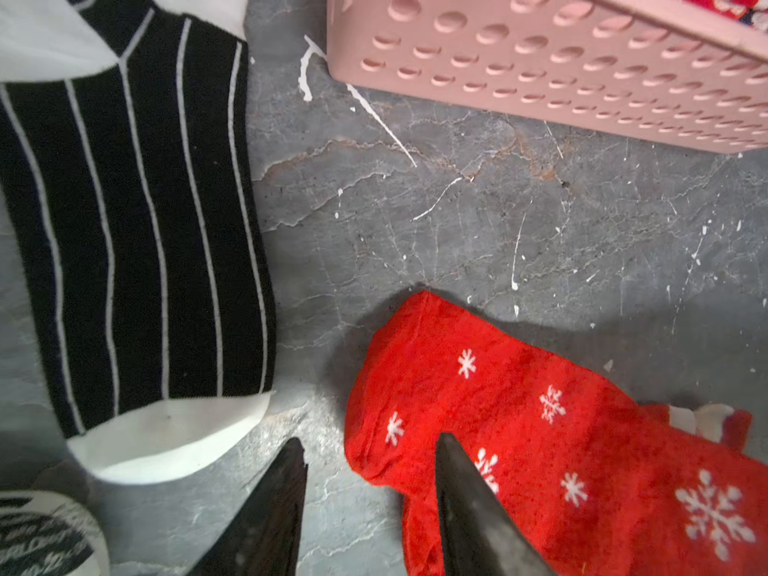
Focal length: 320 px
> Which side of the basket at (654, 70) would you tap to send it away from the middle of the picture, right or left?
Left
> Moving sideways at a steady speed, the red snowflake sock at (625, 497) would exit the picture slowest by heading which way, right or left?
Left
